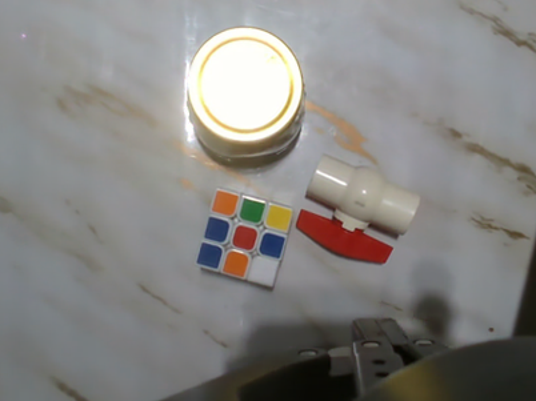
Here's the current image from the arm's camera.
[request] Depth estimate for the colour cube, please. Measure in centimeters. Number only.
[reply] 39.9
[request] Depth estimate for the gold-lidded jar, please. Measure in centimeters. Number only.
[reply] 36.7
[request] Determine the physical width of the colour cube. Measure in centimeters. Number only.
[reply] 5.4
